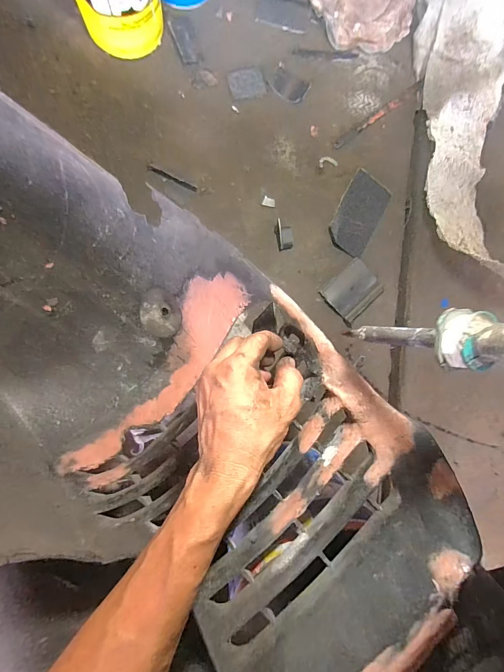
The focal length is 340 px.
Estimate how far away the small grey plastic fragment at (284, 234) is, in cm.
49.3
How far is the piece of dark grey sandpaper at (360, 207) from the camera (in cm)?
50.8
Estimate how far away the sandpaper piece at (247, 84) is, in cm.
49.1
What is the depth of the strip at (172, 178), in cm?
48.2
